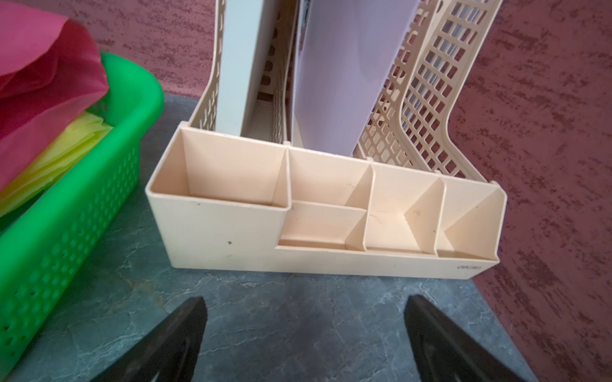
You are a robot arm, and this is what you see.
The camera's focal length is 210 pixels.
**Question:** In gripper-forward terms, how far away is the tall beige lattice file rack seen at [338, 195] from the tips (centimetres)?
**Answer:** 13.3 cm

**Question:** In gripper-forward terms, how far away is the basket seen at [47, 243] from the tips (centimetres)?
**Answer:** 1.0 cm

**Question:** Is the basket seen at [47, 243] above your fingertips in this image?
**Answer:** yes

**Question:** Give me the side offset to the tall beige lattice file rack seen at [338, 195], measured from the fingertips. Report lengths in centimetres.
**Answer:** 3.6 cm to the right

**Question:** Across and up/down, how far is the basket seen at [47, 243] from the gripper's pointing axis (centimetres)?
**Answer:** 11.2 cm to the left; 2.6 cm up

